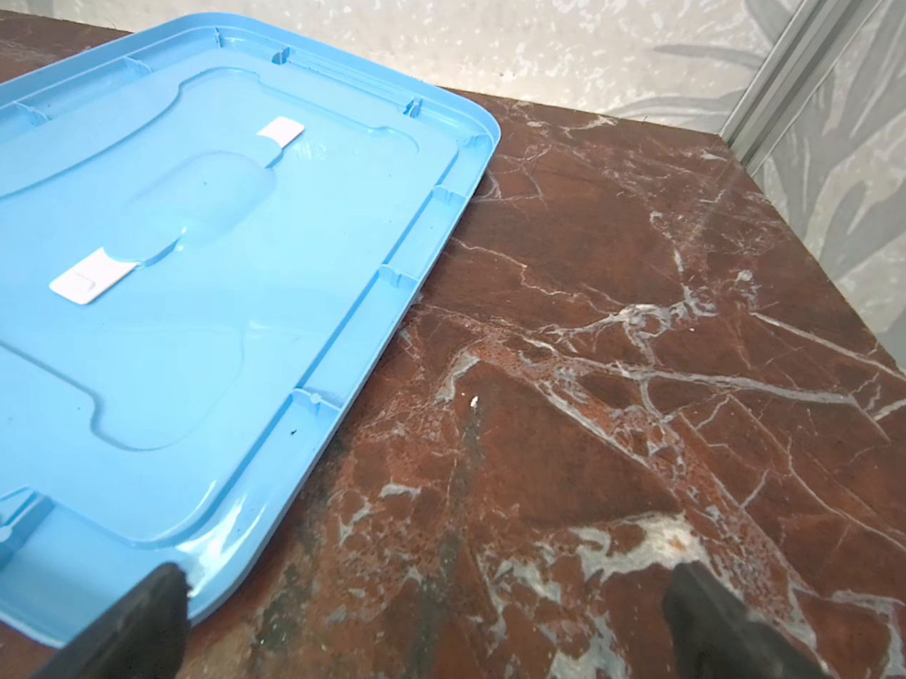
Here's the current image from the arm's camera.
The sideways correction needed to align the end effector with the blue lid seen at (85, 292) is 13.5 centimetres left.
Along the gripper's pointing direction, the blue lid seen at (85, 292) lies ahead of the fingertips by 11.9 centimetres.
